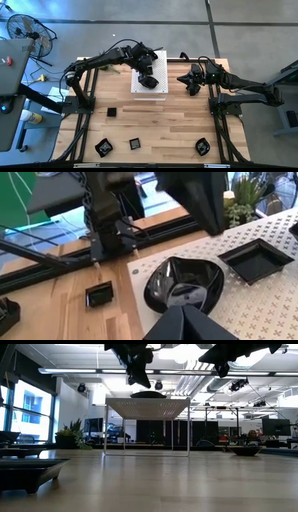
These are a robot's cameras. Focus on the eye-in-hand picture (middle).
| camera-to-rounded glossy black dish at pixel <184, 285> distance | 302mm |
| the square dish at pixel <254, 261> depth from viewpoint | 321mm |
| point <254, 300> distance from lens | 279mm |
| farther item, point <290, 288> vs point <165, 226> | point <165, 226> |
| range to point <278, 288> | 284mm |
